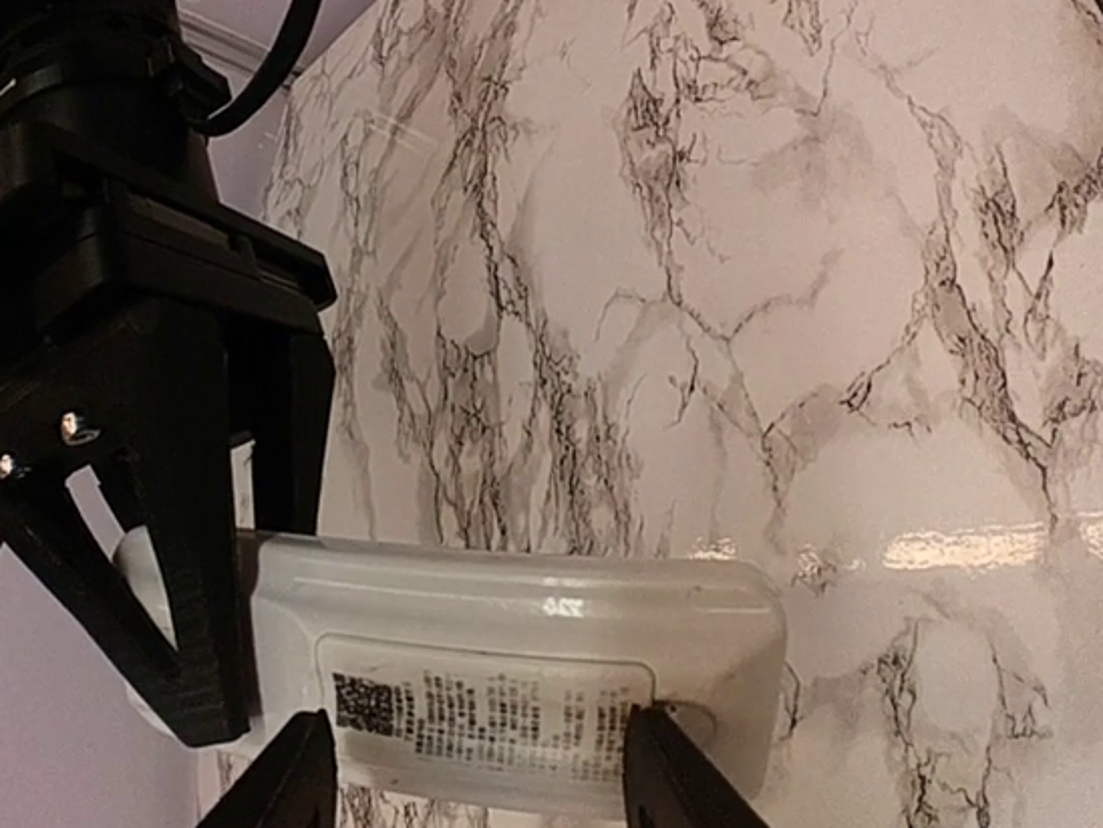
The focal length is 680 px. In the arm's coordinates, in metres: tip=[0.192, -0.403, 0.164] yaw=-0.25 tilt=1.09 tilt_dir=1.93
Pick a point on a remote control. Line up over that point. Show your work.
Remote control: at (500, 669)
Where the gripper would land: (515, 739)
Gap right in the image ≈ 0.001 m
Gap up in the image ≈ 0.012 m
Image right, in the arm's axes = (cos(yaw), sin(yaw)) = (cos(-0.25), sin(-0.25)) = (0.969, -0.247)
Image up, in the arm's axes = (-sin(yaw), cos(yaw)) = (0.247, 0.969)
Move = gap right × image right + gap up × image up = 0.001 × (0.969, -0.247) + 0.012 × (0.247, 0.969) = (0.004, 0.011) m
Target = tip + move = (0.192, -0.403) + (0.004, 0.011) = (0.196, -0.392) m
Distance to move = √(0.004² + 0.011²) = 0.012 m
Lined up already (within 0.02 m)? 0.012 < 0.02, so yes
